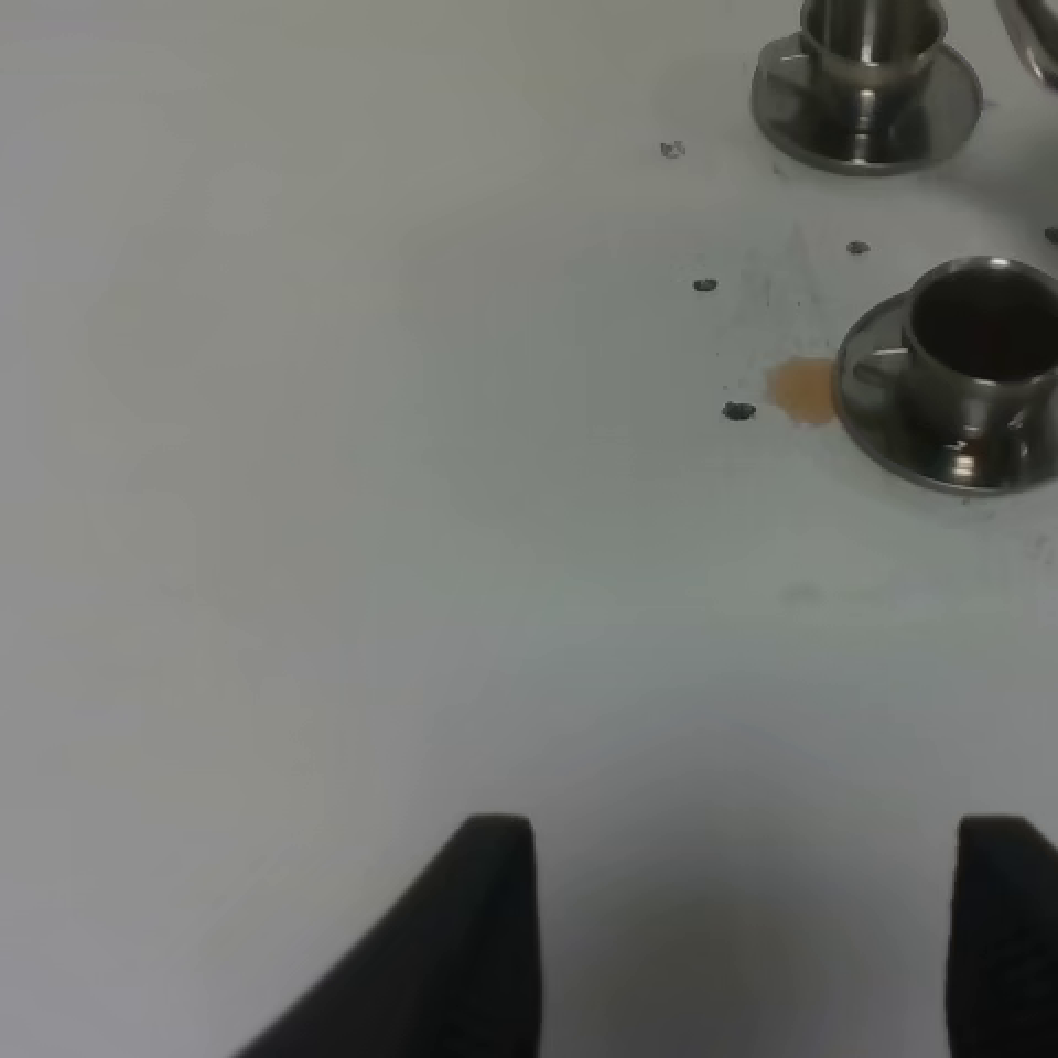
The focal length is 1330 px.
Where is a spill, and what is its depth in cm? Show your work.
Location: (801, 384)
Edges: (768, 391), (832, 391)
Apparent span = 832 - 768 = 64 px
Physical span: about 2.2 cm
Depth = focal length * physical span / apparent span = 1330 * 2.2 / 64 = 45.7 cm
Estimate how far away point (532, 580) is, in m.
0.412
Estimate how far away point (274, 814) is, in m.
0.365
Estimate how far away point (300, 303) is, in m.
0.477
